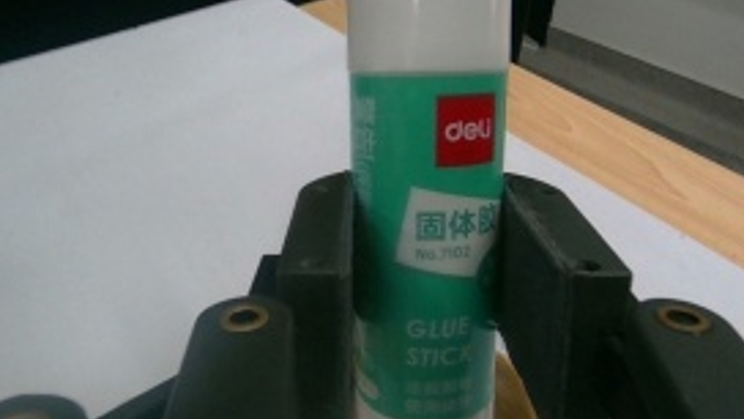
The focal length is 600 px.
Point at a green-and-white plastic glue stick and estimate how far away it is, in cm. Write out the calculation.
Location: (428, 179)
Edges: (354, 190), (501, 190)
Apparent span = 501 - 354 = 147 px
Real span: about 2.4 cm
Distance = focal length * real span / apparent span = 600 * 2.4 / 147 = 9.8 cm
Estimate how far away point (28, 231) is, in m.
0.290
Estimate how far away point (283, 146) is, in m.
0.347
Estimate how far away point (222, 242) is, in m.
0.286
